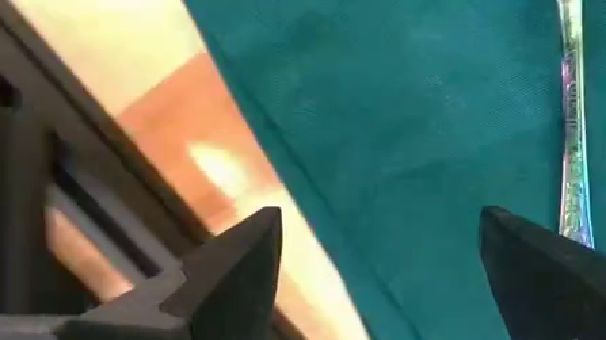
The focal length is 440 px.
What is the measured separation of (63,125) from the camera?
5.19 inches

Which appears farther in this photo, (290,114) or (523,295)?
(290,114)

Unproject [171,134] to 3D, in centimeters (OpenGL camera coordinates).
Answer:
(-4.0, 1.1, -13.9)

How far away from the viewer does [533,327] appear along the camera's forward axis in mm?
80

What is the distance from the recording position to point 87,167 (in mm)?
134

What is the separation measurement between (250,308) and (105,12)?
3.66 inches

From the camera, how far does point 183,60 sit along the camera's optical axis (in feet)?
0.418

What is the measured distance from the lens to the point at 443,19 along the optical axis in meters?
0.112

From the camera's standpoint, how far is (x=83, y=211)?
140mm

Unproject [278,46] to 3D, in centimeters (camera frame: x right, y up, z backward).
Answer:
(-0.7, 3.5, -12.3)

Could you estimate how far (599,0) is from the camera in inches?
4.06

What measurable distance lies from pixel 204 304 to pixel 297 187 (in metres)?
0.081

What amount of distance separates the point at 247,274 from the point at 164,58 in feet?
0.248

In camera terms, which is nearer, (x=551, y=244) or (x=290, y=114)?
(x=551, y=244)

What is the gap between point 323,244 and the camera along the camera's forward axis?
0.153m

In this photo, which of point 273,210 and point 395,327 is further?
point 395,327

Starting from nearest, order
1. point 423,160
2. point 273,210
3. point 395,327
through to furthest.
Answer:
point 273,210 < point 423,160 < point 395,327

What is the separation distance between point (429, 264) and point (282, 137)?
0.067 metres

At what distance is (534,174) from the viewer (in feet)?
0.414

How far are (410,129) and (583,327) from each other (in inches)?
2.87

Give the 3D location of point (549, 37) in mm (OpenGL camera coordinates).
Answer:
(66, 35, -110)

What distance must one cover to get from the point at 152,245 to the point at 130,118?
0.131 feet

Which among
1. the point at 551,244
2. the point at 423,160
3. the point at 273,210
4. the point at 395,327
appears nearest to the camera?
the point at 551,244
